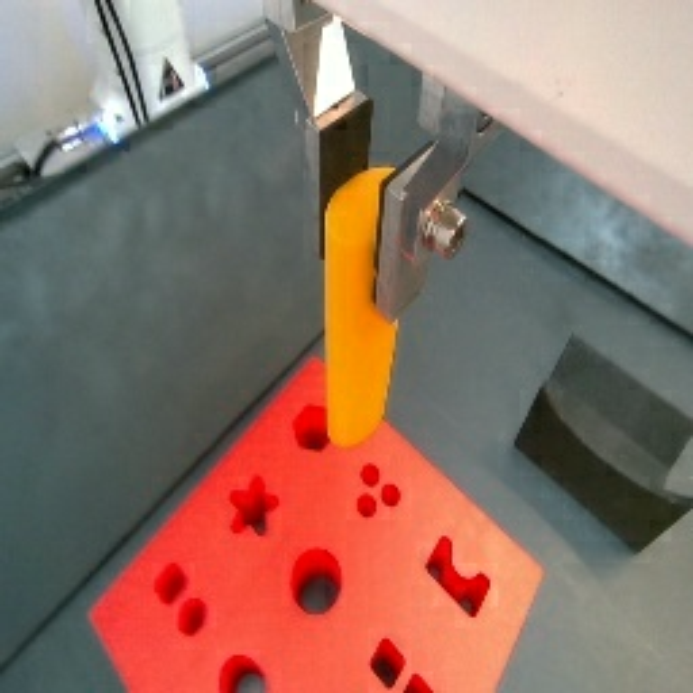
How far off is the surface at (x=461, y=407) from whoever took this picture in cm? around 43.4 centimetres
closer to camera: the surface at (x=228, y=209) or the surface at (x=77, y=594)? the surface at (x=77, y=594)
Depth comparison between the surface at (x=507, y=266) and the surface at (x=263, y=291): which is farther? the surface at (x=507, y=266)
